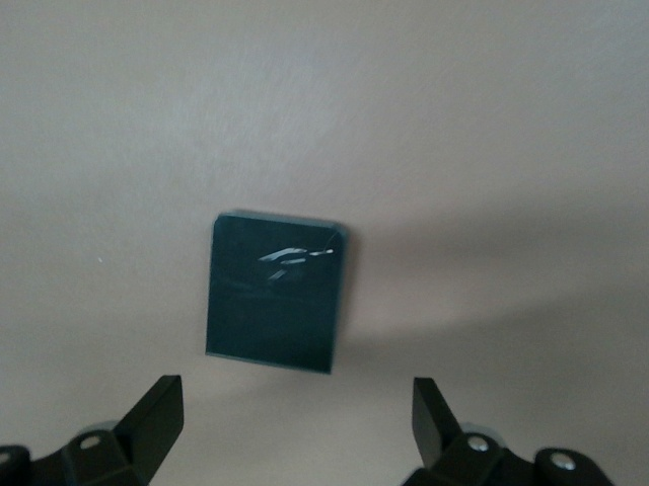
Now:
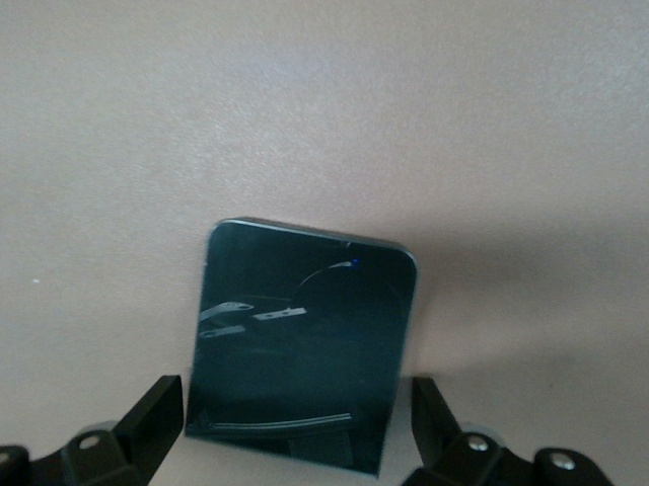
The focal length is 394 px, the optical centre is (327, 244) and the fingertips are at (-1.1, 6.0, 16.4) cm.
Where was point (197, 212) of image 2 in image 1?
[201, 207]
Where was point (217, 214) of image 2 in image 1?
[218, 208]
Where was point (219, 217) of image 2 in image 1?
[219, 210]
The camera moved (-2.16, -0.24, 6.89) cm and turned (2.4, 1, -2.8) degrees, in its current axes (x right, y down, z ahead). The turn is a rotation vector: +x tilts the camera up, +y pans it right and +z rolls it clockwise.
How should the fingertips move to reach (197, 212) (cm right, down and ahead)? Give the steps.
Match in image 1: (201, 207)
Lens distortion: small
Without the rotation = (201, 207) rotated by (-2.4, -1, 2.8) degrees = (195, 217)
Disparity in y = 217 - 212 = 5 px, too small to triangulate
Depth by eye ≈ 15.0 cm
Right of the camera = (x - centre x) × depth / focal length = (197 - 327) × 15.0 / 394 = -4.9 cm
Down from the camera = (y - centre y) × depth / focal length = (212 - 244) × 15.0 / 394 = -1.2 cm
Offset = (right, down, depth) - fingertips = (-4.9, -1.2, 15.0) - (-1.1, 6.0, 16.4) = (-3.8, -7.2, -1.4) cm
Between the fingers? no
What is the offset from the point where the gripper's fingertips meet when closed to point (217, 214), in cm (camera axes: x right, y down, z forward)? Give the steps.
Match in image 1: (218, 208)
Lens distortion: small
Without the rotation = (218, 208) rotated by (-2.4, -1, 2.8) degrees = (212, 219)
Disparity in x = 212 - 217 = -5 px, too small to triangulate
Depth by eye ≈ 15.0 cm
Right of the camera = (x - centre x) × depth / focal length = (217 - 327) × 15.0 / 394 = -4.2 cm
Down from the camera = (y - centre y) × depth / focal length = (214 - 244) × 15.0 / 394 = -1.1 cm
Offset = (right, down, depth) - fingertips = (-4.2, -1.1, 15.0) - (-1.1, 6.0, 16.4) = (-3.1, -7.1, -1.4) cm
Between the fingers? no
